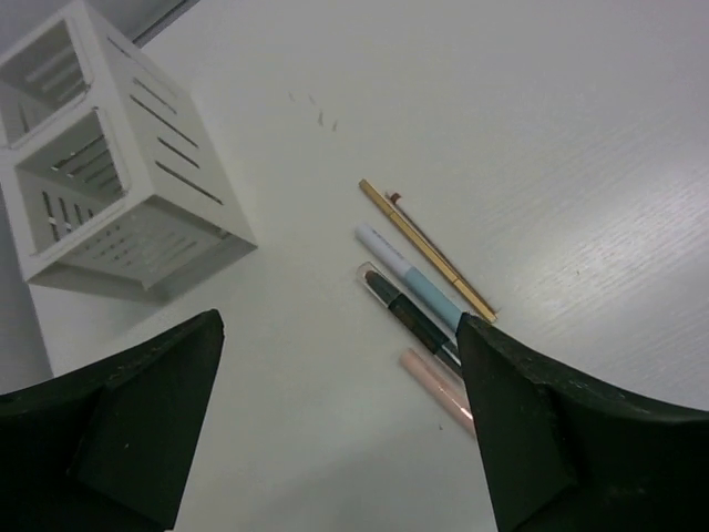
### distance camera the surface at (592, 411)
65 millimeters

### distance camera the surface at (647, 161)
297 millimeters

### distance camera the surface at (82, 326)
414 millimeters

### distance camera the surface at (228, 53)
433 millimeters

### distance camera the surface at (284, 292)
358 millimeters

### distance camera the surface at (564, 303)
294 millimeters

